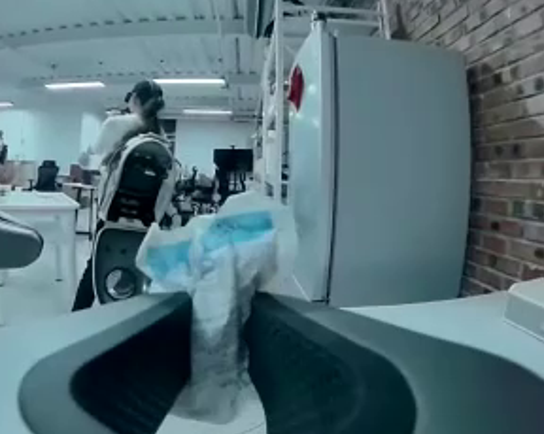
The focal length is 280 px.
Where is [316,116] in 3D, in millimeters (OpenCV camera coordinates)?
(137, -293, 811)

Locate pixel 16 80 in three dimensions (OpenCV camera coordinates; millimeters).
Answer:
(-3965, -1964, 3018)

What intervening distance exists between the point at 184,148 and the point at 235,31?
199.2 cm

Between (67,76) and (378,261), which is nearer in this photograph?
(378,261)

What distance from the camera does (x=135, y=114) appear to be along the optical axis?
1290mm

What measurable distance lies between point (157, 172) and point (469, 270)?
54.26 inches

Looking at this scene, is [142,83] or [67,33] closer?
[142,83]

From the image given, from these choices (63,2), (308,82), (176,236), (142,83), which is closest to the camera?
(176,236)

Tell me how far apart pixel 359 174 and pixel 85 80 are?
4228mm

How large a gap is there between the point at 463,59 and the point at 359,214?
644mm

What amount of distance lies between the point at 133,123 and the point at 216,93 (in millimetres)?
2877

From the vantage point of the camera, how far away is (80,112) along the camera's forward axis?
3423 mm

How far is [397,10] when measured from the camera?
47.74 inches

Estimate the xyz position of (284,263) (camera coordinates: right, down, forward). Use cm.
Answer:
(0.5, 1.9, 11.9)

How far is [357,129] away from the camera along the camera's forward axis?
793mm

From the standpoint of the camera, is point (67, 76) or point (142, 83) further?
point (67, 76)

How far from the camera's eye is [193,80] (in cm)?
353.1

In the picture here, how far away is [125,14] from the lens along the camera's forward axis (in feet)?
8.22

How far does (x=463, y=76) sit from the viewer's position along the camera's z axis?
81.0 centimetres

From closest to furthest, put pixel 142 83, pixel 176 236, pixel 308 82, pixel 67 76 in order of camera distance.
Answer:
1. pixel 176 236
2. pixel 308 82
3. pixel 142 83
4. pixel 67 76

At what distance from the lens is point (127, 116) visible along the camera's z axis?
1.26 m

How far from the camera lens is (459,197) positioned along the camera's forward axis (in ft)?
2.87

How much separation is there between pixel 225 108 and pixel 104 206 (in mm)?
3112
